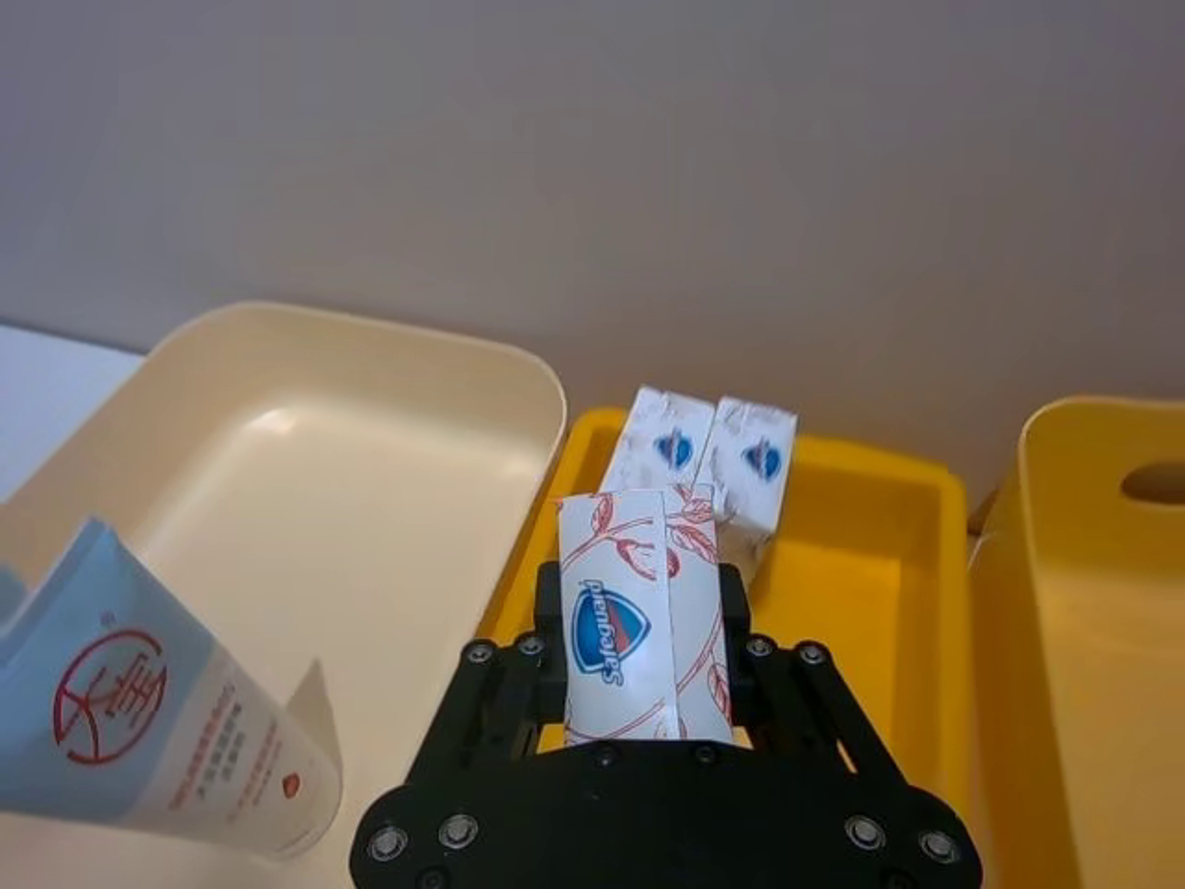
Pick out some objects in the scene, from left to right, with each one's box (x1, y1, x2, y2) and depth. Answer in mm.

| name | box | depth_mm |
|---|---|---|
| beige plastic bin | [0, 304, 567, 889] | 428 |
| blue and white tube | [0, 520, 341, 858] | 215 |
| yellow plastic tray | [481, 409, 970, 813] | 375 |
| yellow plastic basket | [970, 398, 1185, 889] | 354 |

